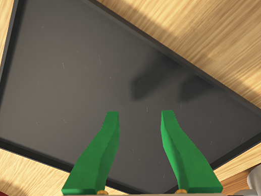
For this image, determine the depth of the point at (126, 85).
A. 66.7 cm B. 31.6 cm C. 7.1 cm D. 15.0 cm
D.
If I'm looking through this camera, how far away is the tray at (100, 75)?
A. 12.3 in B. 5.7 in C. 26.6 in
B.
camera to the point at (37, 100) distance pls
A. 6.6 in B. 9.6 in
A.
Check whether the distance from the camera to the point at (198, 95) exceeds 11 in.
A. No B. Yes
A.
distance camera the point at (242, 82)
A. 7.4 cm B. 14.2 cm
B.
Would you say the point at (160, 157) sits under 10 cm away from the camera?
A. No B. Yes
A.
